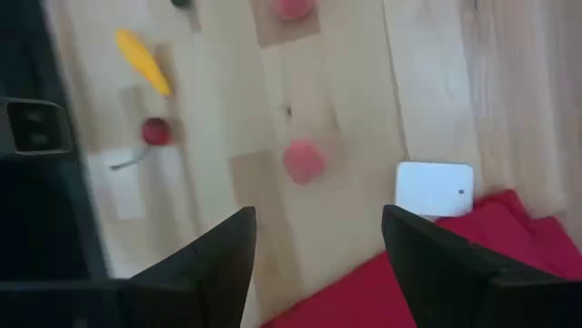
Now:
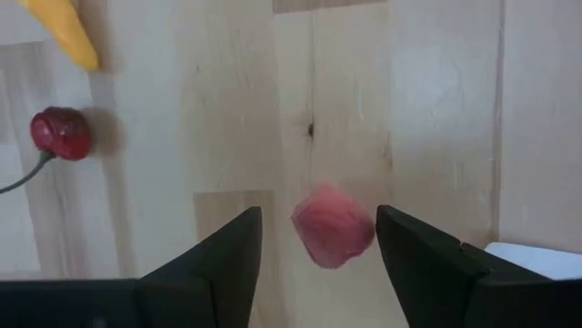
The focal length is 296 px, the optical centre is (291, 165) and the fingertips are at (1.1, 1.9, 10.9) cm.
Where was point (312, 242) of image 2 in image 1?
[293, 172]
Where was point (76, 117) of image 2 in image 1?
[162, 122]
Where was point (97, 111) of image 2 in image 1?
[171, 119]
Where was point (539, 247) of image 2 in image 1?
[435, 162]
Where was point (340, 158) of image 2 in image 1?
[307, 124]
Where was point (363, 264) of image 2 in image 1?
[324, 182]
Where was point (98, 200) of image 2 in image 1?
[175, 168]
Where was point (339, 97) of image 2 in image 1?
[302, 90]
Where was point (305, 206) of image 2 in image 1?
[288, 153]
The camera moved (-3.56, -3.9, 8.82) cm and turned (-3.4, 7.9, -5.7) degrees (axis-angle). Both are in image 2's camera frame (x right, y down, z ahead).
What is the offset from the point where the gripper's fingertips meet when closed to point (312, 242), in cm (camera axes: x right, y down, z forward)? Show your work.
In image 1: (293, 172)
Lens distortion: small
Without the rotation = (293, 172) rotated by (3.4, -7.9, 5.7) degrees = (252, 153)
Parallax in y = 153 - 242 = -89 px
Pixels from centre = 153 - 165 = -12 px
Depth = (focal length · move down - pixels from centre · move ahead) / parallax = (296 · (-3.9) - (-12) · 8.82) / (-89) = (-1154.4 - (-105.84)) / (-89) = -1048.56 / (-89) = 11.8 cm
Right of the camera = (x - centre x) · depth / focal length = (312 - 291) · 11.8 / 296 = 0.8 cm
Down from the camera = (y - centre y) · depth / focal length = (242 - 165) · 11.8 / 296 = 3.1 cm
Offset = (right, down, depth) - fingertips = (0.8, 3.1, 11.8) - (1.1, 1.9, 10.9) = (-0.3, 1.2, 0.9) cm
Between the fingers? maybe
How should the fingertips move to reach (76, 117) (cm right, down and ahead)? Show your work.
In image 1: (162, 122)
Lens distortion: small
Without the rotation = (162, 122) rotated by (3.4, -7.9, 5.7) degrees = (114, 84)
Parallax in x = 114 - 76 = 38 px
Pixels from centre = 114 - 291 = -177 px
Depth = (focal length · move right - pixels from centre · move ahead) / parallax = (296 · (-3.56) - (-177) · 8.82) / 38 = (-1053.76 - (-1561.14)) / 38 = 507.38 / 38 = 13.4 cm
Right of the camera ≈ -9.9 cm
Down from the camera ≈ -2.2 cm
Offset = (right, down, depth) - fingertips = (-9.9, -2.2, 13.4) - (1.1, 1.9, 10.9) = (-11.0, -4.1, 2.5) cm
Between the fingers? no
